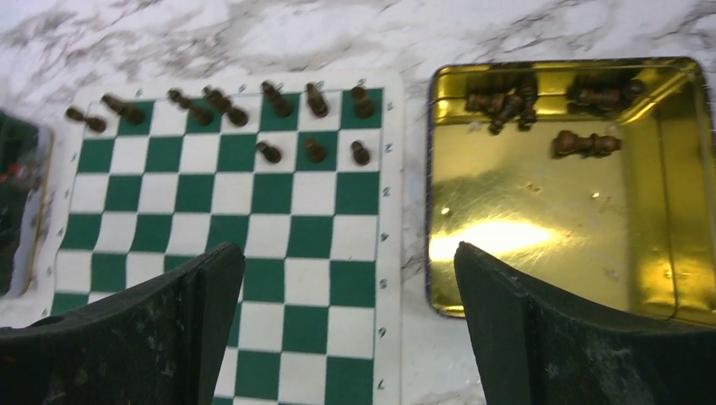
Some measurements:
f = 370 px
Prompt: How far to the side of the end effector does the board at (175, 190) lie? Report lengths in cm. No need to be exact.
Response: Probably 16 cm to the left.

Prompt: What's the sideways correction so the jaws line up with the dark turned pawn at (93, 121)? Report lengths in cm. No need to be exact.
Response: 25 cm to the left, more or less.

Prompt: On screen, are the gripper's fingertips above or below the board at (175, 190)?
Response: The gripper's fingertips appear below the board at (175, 190) in the image.

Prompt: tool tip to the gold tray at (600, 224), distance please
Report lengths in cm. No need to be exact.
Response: The gap is 22 cm.

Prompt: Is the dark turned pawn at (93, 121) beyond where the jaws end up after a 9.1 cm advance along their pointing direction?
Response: Yep

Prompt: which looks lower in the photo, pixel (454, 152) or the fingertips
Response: The fingertips are lower in the photo.

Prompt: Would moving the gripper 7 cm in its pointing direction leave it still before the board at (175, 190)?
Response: Yep

